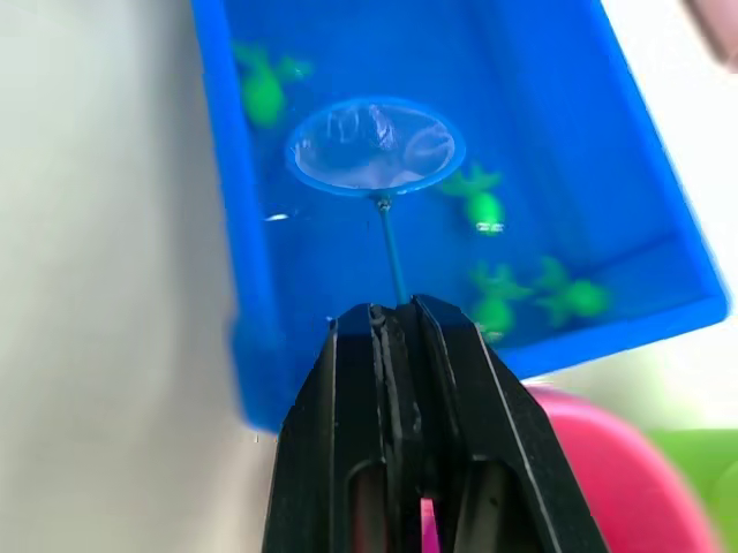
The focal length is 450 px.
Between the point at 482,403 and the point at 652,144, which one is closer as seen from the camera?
the point at 482,403

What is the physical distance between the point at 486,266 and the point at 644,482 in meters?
0.109

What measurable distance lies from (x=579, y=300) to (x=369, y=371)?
19.8cm

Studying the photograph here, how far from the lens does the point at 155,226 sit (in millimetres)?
200

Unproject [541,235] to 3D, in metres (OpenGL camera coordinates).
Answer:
(0.091, 0.020, -0.239)

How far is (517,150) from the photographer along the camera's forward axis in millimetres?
251

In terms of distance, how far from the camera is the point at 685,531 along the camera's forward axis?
14.8 cm

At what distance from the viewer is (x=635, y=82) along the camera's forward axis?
20.9cm

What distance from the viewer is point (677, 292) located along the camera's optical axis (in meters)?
0.200

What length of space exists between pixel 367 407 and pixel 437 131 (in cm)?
16.2

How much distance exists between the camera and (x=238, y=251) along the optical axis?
150 millimetres

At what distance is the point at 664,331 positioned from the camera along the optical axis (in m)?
0.176

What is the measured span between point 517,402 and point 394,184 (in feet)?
0.459

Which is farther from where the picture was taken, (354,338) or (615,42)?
(615,42)

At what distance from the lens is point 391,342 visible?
7.2 cm

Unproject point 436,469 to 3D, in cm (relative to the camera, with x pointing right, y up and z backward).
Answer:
(0.9, -2.7, -6.2)

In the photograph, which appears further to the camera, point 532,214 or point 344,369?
point 532,214
